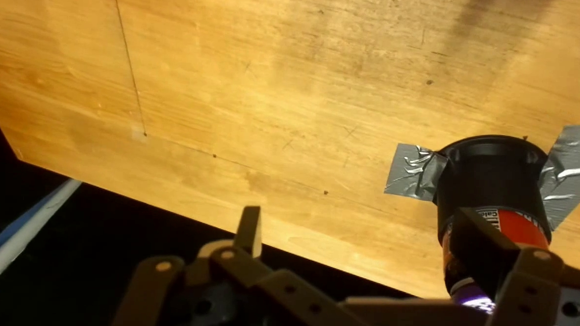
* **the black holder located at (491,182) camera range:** 28.9 cm.
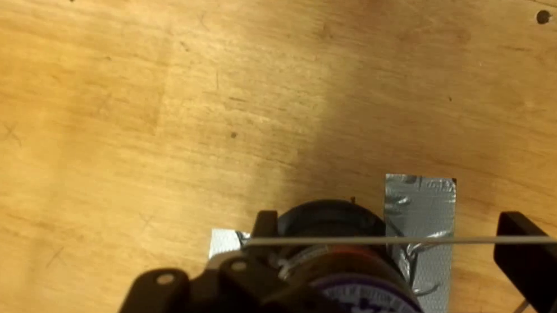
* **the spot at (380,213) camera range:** 27.8 cm.
